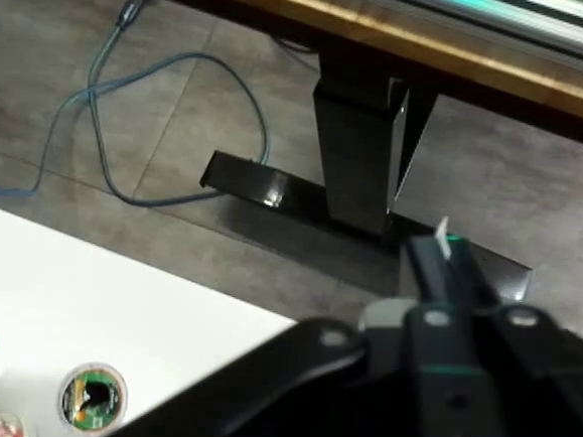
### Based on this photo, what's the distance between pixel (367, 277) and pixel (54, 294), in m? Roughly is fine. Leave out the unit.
0.93

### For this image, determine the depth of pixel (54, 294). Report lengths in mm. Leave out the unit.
557

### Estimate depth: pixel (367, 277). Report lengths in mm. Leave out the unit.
1429

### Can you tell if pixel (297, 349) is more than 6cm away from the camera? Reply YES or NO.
YES

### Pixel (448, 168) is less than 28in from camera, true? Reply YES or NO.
NO

